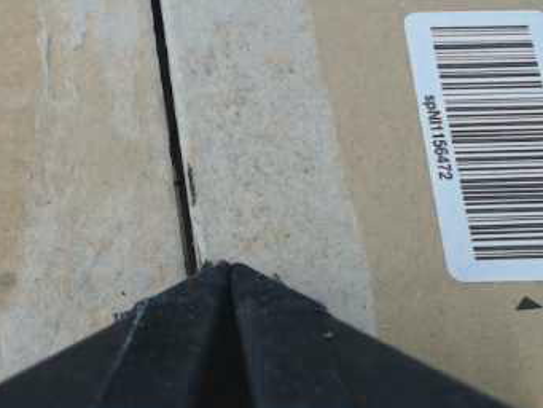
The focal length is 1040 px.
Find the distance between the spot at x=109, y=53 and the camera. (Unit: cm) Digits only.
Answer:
19.1
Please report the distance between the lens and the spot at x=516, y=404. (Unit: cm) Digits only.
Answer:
15.9
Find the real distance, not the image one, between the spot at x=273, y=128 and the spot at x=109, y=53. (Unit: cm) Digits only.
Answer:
3.5
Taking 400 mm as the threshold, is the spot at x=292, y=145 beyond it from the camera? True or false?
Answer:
False
